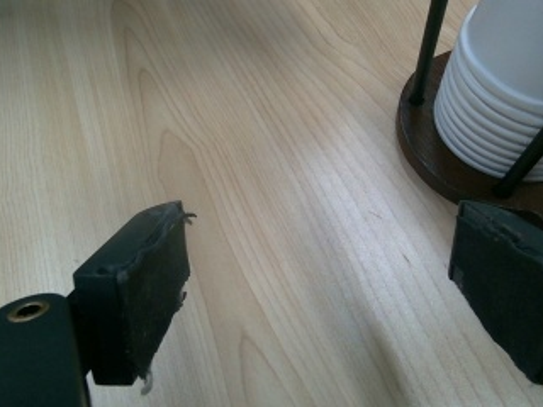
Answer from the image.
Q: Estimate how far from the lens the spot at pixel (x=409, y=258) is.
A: ~16.5 cm
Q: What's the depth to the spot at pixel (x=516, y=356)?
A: ~7.0 cm
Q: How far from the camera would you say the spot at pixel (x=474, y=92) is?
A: ~14.5 cm
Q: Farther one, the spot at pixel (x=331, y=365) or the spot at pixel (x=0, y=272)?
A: the spot at pixel (x=0, y=272)
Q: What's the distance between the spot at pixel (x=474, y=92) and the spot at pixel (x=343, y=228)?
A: ~8.0 cm
